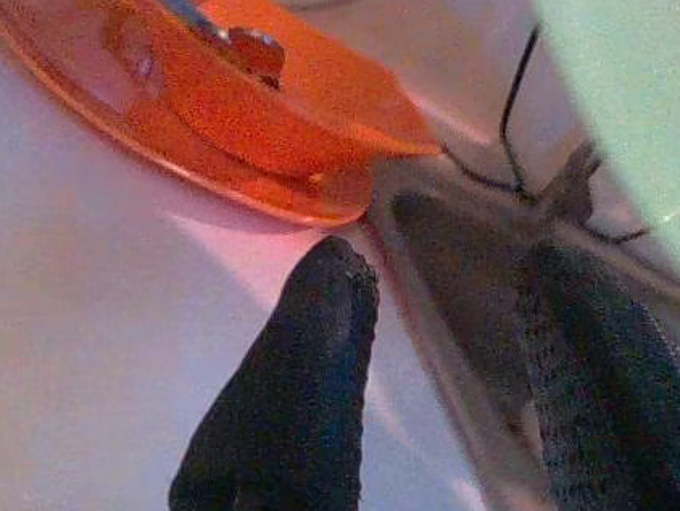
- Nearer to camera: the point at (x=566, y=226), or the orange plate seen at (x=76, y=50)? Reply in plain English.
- The orange plate seen at (x=76, y=50) is nearer.
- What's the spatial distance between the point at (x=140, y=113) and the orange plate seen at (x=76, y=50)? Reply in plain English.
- 0.046 m or so.
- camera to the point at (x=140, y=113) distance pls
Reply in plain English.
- About 0.308 m from the camera.
